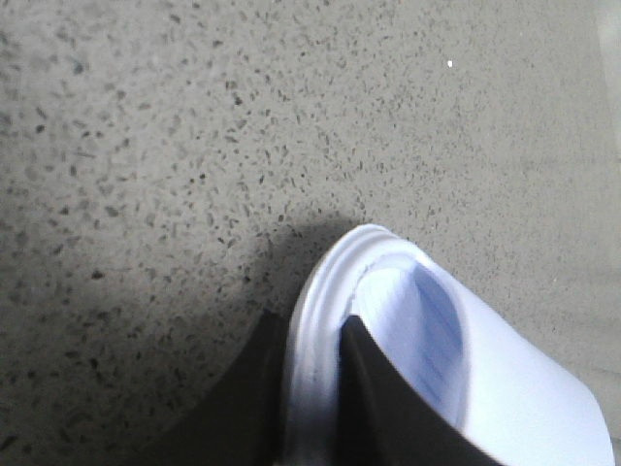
Which is the closer of the two, the surface at <175, 386> or the surface at <337, 14>? Use a full sentence.
Answer: For the surface at <175, 386> versus the surface at <337, 14>, closer to the camera is the surface at <175, 386>.
Please compare the surface at <375, 58> and the surface at <572, 260> and say which is nearer to the camera. Use a full sentence.
Answer: Of the surface at <375, 58> and the surface at <572, 260>, the shallower in depth is the surface at <375, 58>.
So is the surface at <455, 360> further from the camera than 9 centimetres, would you say? True or false?
Answer: True
What is the depth value of the surface at <349, 382>? Report lengths in centimetres. Tell me briefly.
Answer: The surface at <349, 382> is at a depth of 8.9 centimetres.
From where this photo was taken, how far away is the surface at <560, 382>? Report lengths in centimetres. Use a full sentence.
Answer: The range from the camera to the surface at <560, 382> is 17.4 centimetres.
